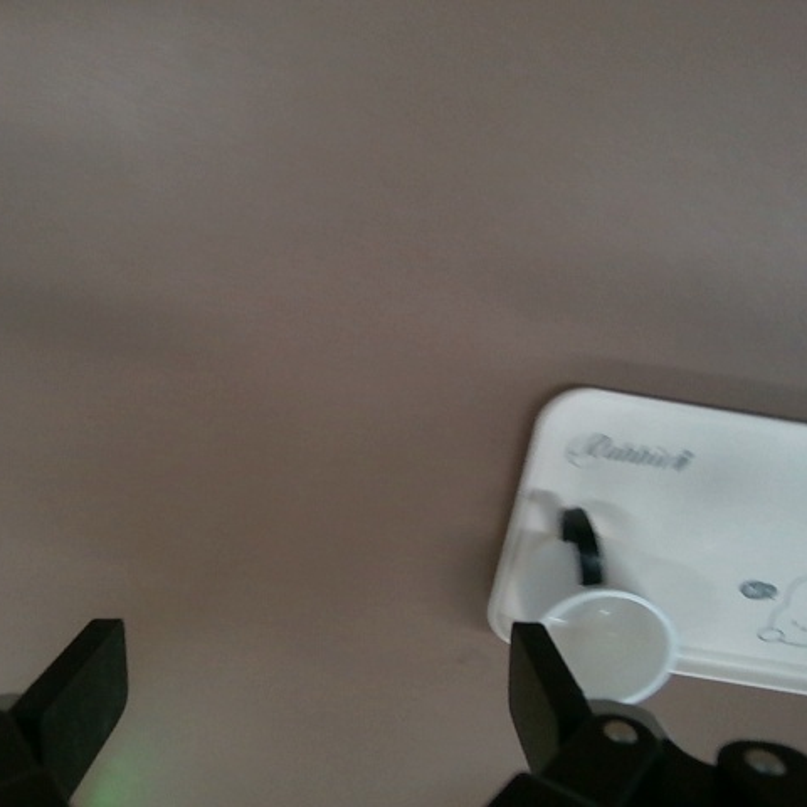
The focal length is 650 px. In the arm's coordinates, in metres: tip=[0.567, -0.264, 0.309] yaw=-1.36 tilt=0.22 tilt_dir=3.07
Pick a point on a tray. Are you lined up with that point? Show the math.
Tray: pixel (747, 522)
Going straight down, the gripper lands at: (370, 365)
Error right in the image ≈ 0.279 m
Error up in the image ≈ -0.119 m
Image right, in the arm's axes = (cos(yaw), sin(yaw)) = (cos(-1.36), sin(-1.36)) = (0.209, -0.978)
Image up, in the arm's axes = (-sin(yaw), cos(yaw)) = (0.978, 0.209)
Move = error right × image right + error up × image up = 0.279 × (0.209, -0.978) + (-0.119) × (0.978, 0.209) = (-0.058, -0.298) m
Target = tip + move = (0.567, -0.264) + (-0.058, -0.298) = (0.509, -0.562) m
Distance to move = √((-0.058)² + (-0.298)²) = 0.304 m
Lined up (within 0.02 m)? 0.304 ≥ 0.02, so no
